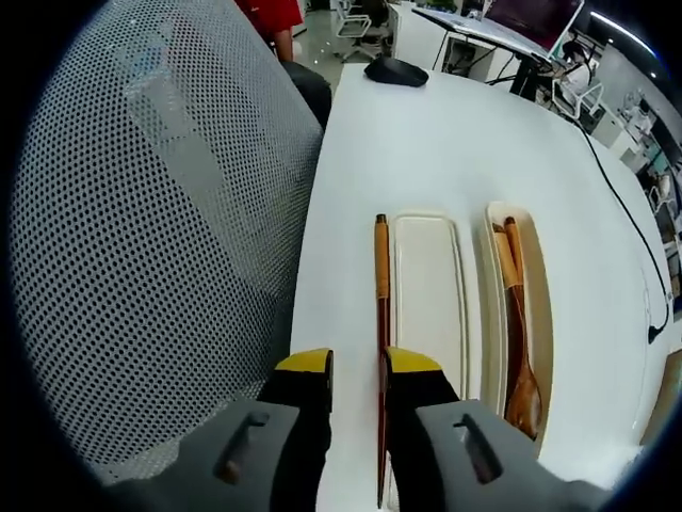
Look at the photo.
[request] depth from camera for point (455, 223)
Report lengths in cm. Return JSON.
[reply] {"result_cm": 17.0}
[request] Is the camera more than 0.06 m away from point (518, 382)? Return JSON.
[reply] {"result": true}
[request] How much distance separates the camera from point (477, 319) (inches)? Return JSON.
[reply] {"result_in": 5.4}
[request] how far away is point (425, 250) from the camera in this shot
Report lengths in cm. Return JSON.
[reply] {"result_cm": 16.1}
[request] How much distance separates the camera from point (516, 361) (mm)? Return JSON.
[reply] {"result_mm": 113}
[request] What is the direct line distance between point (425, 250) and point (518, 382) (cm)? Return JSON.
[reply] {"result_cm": 12.4}
